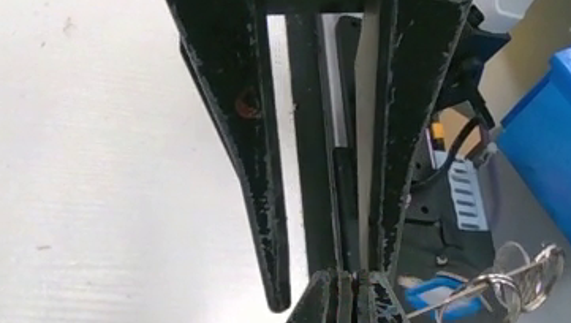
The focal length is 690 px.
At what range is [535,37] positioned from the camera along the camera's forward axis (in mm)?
690

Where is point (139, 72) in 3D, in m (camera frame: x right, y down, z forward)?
(-0.104, -0.064, 0.518)

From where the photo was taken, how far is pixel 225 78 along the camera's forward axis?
13.5 cm

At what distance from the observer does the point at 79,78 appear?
49.8cm

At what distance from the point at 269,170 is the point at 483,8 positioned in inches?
13.84

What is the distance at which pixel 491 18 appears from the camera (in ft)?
1.484

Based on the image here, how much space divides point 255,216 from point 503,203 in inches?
18.10

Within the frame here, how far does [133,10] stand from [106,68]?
2.45 inches

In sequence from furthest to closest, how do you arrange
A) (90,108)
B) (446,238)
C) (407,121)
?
(446,238) → (90,108) → (407,121)

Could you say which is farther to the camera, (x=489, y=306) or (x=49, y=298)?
(x=489, y=306)

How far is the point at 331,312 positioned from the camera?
0.372ft

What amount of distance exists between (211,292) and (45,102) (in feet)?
0.557

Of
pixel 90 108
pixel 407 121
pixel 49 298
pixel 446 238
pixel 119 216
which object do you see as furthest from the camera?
pixel 446 238

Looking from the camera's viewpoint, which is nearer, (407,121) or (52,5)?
(407,121)

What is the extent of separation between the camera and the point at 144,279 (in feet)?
1.428

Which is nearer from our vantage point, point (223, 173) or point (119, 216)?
point (119, 216)

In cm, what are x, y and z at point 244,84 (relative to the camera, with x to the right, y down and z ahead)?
(-0.8, -1.5, 13.6)

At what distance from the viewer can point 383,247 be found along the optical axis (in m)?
0.154

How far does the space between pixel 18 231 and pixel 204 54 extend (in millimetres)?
334

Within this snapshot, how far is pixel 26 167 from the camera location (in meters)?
0.451

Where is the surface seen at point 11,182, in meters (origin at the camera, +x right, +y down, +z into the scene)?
(-0.167, 0.014, 0.442)

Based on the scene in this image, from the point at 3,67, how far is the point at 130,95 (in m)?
0.082

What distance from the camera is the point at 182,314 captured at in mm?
430
